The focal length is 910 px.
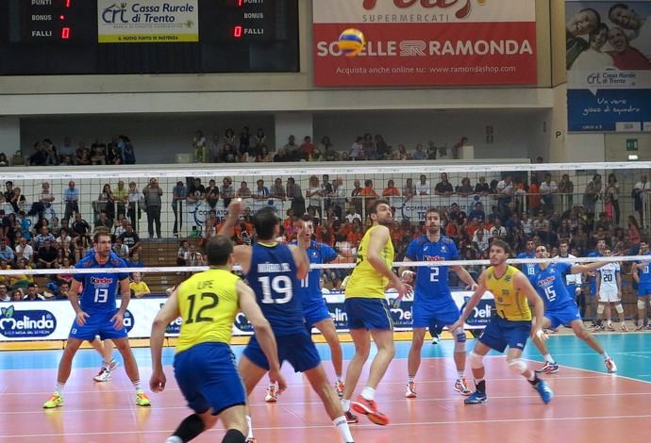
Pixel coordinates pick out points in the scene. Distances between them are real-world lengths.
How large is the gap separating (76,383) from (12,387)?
875 millimetres

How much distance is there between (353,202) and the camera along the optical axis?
74.5ft

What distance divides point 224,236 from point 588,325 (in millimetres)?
16343

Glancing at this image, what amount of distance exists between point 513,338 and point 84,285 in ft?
16.5

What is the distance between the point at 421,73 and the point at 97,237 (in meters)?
20.1

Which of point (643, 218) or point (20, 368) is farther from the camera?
point (643, 218)

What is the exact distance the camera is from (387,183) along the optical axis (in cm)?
2602

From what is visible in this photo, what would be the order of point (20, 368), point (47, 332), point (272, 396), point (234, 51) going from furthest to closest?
point (234, 51), point (47, 332), point (20, 368), point (272, 396)

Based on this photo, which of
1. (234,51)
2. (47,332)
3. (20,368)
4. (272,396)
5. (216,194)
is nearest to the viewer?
(272,396)

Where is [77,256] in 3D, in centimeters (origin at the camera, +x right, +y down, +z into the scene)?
(-565, 81, 2083)

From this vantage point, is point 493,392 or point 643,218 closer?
point 493,392

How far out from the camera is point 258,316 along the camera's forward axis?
581cm

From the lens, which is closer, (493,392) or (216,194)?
(493,392)

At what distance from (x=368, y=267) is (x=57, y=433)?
340cm

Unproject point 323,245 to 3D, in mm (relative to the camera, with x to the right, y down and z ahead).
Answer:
(-30, 304, 11531)

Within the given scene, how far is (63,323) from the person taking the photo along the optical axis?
18312mm

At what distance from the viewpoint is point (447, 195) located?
21500mm

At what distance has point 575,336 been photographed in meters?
18.7

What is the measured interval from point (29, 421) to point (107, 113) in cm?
2088

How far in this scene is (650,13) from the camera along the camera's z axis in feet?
95.3

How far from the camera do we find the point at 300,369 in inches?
282

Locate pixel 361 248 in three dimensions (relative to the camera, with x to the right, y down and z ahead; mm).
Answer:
(371, 275, 9336)

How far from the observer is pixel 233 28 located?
26.7 metres
